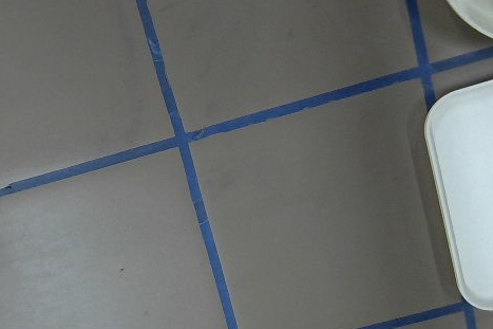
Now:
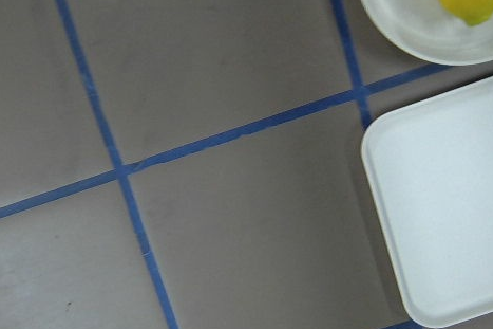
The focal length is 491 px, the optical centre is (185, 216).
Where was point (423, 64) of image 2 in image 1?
[492, 44]
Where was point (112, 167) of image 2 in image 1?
[173, 134]
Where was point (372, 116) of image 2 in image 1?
[436, 95]
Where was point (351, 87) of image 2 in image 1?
[416, 64]
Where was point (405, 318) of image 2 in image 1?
[458, 300]
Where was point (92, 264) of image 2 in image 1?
[147, 231]
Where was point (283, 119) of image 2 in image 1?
[347, 92]
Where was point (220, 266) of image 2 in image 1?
[275, 238]
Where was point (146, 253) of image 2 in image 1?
[201, 222]
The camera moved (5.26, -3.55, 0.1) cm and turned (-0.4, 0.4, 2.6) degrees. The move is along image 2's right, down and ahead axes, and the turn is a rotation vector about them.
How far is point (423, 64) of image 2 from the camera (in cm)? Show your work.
Same point in image 1: (492, 44)
Lens distortion: small
With the camera's turn undone = (492, 44) rotated by (0.4, -0.4, -2.6) degrees = (480, 27)
Shift in x = 480 − 423 = 57 px
Pixels from centre = 480 − 185 = 295 px
Depth = (focal length × move right − pixels from centre × move ahead) / shift = (491 × 5.26 − 295 × 0.1) / 57 = (2582.66 − 29.5) / 57 = 2553.16 / 57 = 44.8 cm
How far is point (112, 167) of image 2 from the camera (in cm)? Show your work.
Same point in image 1: (173, 134)
Lens distortion: small
With the camera's turn undone = (173, 134) rotated by (0.4, -0.4, -2.6) degrees = (166, 131)
Shift in x = 166 − 112 = 54 px
Pixels from centre = 166 − 185 = -19 px
Depth = (focal length × move right − pixels from centre × move ahead) / shift = (491 × 5.26 − (-19) × 0.1) / 54 = (2582.66 − (-1.9)) / 54 = 2584.56 / 54 = 47.9 cm
